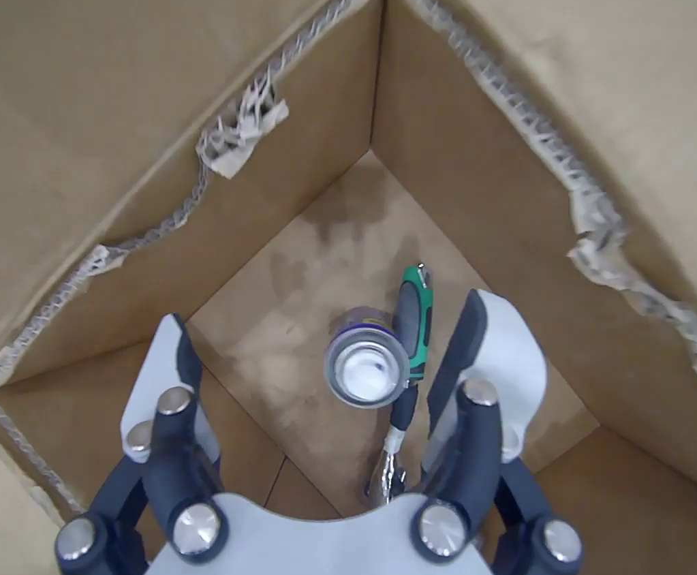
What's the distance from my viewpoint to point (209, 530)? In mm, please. The camera is 56 mm from point (209, 530).
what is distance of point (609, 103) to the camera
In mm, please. 96 mm from the camera.
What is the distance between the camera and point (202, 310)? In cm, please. I'd say 26.8 cm.
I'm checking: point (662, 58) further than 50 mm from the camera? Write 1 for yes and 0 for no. 1
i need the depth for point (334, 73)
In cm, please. About 13.4 cm.
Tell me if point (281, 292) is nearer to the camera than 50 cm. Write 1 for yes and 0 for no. 1
